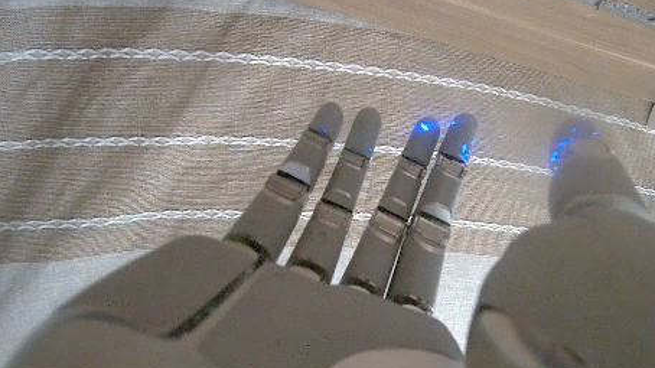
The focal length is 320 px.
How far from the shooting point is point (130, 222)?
1.761ft

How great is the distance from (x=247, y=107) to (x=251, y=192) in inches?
4.59

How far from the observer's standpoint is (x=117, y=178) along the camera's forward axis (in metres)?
0.520

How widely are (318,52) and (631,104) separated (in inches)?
21.86

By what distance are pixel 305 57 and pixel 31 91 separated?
361 millimetres

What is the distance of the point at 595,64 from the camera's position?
14.96 inches

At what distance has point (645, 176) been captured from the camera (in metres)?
0.522

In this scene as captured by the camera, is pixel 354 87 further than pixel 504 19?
Yes

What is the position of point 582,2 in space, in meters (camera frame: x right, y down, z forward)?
(0.207, -0.137, 0.239)

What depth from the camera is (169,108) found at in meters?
0.500

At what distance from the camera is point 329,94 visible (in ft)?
1.621

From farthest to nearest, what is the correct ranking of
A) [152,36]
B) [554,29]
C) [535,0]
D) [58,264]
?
[58,264] > [152,36] > [554,29] > [535,0]

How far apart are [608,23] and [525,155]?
0.906 ft

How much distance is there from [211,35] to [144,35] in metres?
0.082

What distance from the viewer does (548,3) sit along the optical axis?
258 mm

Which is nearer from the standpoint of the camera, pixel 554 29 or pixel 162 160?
pixel 554 29

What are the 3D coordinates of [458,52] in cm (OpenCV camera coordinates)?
(20.3, -18.6, 48.0)

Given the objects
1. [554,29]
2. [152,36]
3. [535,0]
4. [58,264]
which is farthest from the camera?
[58,264]

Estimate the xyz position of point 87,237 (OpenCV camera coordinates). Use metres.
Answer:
(-0.339, 0.075, 0.537)

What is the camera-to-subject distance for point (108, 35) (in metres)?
0.492

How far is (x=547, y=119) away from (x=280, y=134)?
0.442m

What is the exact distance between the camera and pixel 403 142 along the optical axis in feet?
1.657

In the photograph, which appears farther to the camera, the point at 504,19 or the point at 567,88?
the point at 567,88
